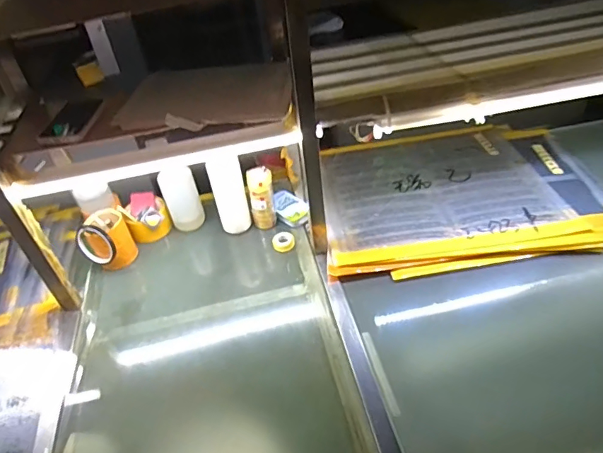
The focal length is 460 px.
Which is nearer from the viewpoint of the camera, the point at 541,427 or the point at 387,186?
the point at 541,427

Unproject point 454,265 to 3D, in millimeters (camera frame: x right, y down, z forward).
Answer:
(299, 76, 912)

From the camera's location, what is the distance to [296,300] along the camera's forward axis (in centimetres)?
88.3

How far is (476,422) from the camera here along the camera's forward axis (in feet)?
2.43

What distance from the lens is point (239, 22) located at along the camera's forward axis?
234.6 cm

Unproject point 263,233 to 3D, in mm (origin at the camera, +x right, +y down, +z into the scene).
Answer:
(-88, 15, 1051)

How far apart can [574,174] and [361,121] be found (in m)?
0.57

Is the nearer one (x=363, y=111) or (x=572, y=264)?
(x=363, y=111)

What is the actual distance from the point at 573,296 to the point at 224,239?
30.29 inches

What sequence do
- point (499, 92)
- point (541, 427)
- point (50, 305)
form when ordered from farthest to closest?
point (50, 305) → point (499, 92) → point (541, 427)

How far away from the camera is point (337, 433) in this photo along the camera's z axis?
2.254 ft

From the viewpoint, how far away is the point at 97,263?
0.94 m

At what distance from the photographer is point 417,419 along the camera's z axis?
2.504 ft

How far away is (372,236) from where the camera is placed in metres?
0.96

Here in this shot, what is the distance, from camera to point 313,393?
0.74 meters

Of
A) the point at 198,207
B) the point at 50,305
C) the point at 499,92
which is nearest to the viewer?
the point at 499,92

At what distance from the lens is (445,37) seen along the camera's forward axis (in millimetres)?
955

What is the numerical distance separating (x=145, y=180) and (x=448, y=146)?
0.75 m

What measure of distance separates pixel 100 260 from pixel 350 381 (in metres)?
0.56

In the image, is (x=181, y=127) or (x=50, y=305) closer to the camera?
(x=181, y=127)

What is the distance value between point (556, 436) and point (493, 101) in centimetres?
54.1

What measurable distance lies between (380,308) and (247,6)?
1800mm

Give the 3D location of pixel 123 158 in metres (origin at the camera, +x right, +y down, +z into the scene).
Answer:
(-0.309, -0.117, 0.789)
